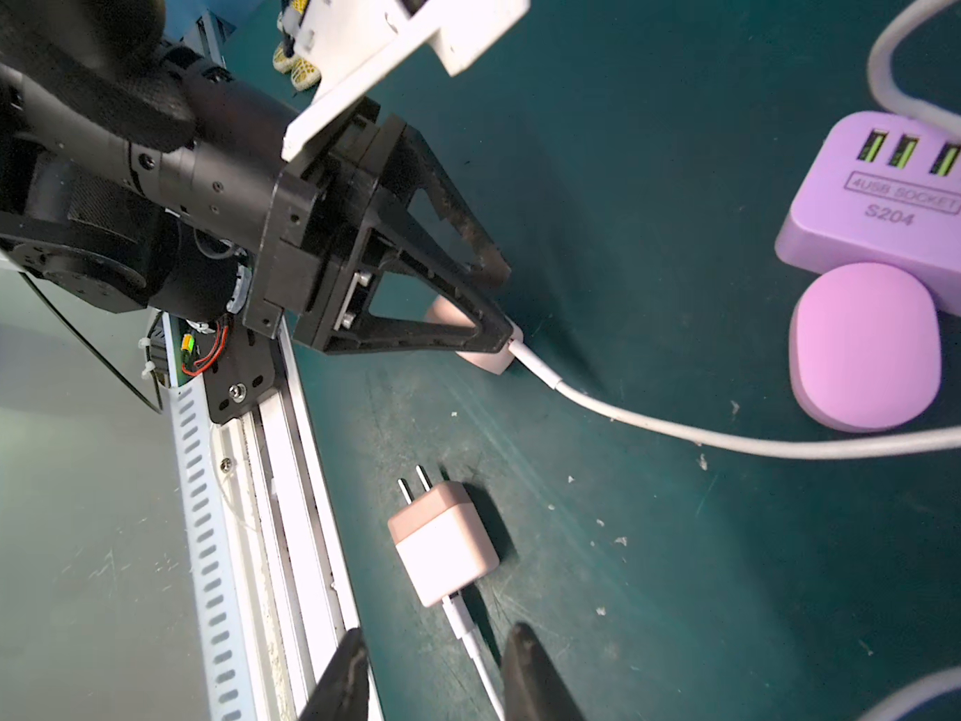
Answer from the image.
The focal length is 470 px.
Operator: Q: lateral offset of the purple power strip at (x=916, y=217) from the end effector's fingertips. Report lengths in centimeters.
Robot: 17.8 cm to the right, more or less.
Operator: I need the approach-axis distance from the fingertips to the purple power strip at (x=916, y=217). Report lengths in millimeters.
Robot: 119 mm in the pointing direction.
